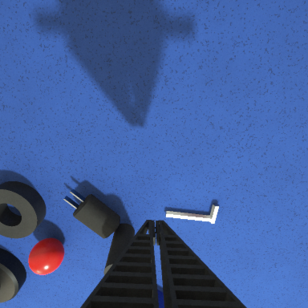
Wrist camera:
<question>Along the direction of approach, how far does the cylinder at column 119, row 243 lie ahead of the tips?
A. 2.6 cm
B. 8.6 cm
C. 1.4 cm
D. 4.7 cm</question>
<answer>D. 4.7 cm</answer>
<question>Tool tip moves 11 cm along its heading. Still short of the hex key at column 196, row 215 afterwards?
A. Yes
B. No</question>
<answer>B. No</answer>
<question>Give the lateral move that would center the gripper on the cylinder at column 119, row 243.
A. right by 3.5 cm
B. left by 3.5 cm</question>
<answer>B. left by 3.5 cm</answer>
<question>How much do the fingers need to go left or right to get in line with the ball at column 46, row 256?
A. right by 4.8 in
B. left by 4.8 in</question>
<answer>B. left by 4.8 in</answer>
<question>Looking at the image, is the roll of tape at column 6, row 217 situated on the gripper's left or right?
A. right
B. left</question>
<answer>B. left</answer>
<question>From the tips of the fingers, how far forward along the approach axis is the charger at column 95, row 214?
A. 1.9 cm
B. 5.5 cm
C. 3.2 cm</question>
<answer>B. 5.5 cm</answer>
